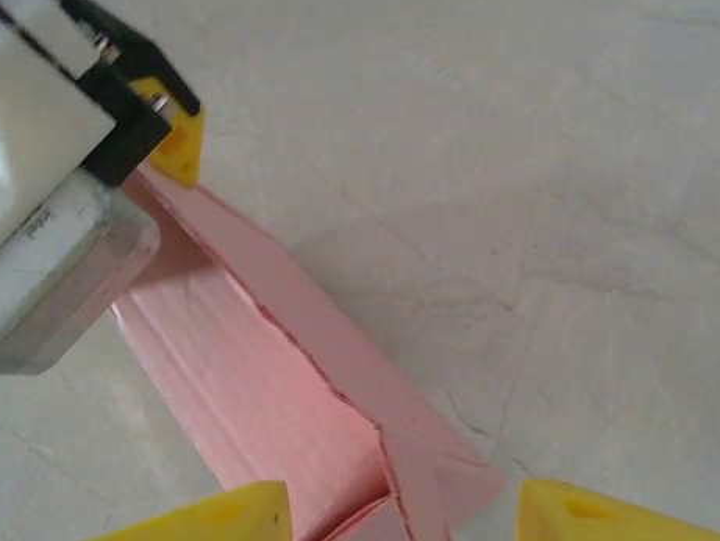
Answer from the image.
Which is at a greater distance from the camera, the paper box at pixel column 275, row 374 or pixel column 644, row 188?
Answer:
pixel column 644, row 188
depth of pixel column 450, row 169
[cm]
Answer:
29.4 cm
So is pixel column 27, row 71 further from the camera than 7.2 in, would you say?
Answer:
no
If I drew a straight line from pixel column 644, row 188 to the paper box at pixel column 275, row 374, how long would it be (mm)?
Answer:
197 mm
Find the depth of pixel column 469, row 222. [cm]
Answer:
28.4 cm
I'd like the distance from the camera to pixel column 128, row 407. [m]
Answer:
0.290 m
